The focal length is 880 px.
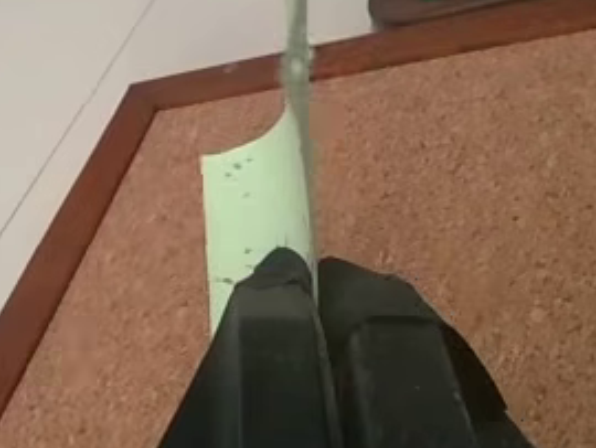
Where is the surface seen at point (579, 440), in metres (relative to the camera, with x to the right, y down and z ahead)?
(0.048, 0.037, 0.152)

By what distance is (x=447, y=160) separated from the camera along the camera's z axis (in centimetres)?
22.0

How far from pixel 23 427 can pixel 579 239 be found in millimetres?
134

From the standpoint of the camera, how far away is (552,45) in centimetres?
24.1

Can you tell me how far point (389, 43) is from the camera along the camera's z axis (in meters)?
0.269

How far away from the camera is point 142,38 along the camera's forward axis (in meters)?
0.377

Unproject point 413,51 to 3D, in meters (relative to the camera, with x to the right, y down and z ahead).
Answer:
(0.034, -0.051, 0.260)

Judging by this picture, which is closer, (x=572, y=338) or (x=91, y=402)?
(x=572, y=338)

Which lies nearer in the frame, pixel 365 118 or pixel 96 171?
pixel 365 118

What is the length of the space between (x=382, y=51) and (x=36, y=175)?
13.9 cm

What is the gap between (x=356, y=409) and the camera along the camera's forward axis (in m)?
0.067

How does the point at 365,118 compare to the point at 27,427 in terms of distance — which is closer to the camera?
the point at 27,427

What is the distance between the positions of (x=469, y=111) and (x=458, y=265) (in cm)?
5.7

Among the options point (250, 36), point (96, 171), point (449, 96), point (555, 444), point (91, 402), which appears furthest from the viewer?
point (250, 36)

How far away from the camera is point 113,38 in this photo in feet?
1.273

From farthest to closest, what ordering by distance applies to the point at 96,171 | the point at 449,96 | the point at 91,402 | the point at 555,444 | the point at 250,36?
the point at 250,36 > the point at 96,171 > the point at 449,96 > the point at 91,402 > the point at 555,444

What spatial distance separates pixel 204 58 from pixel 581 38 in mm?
153

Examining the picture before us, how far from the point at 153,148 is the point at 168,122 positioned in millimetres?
14

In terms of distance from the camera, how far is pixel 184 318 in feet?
0.691

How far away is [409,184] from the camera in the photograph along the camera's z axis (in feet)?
0.717

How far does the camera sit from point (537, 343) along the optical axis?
0.170 m

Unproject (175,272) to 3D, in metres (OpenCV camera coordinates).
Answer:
(-0.032, 0.013, 0.226)
